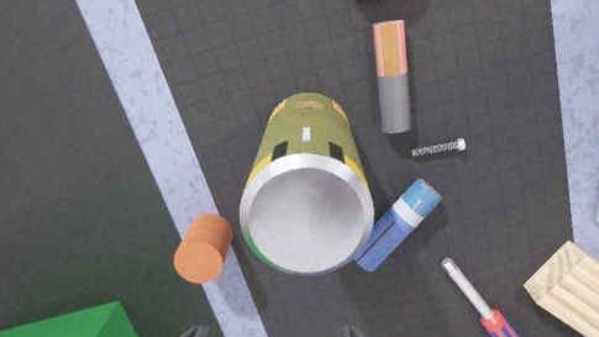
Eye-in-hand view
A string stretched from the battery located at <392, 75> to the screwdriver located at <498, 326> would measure twenty centimetres.
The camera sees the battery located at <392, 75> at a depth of twenty-eight centimetres.
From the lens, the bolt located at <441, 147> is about thirty centimetres away.
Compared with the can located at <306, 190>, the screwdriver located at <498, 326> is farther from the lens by sixteen centimetres.
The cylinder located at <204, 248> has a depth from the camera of twenty-nine centimetres.
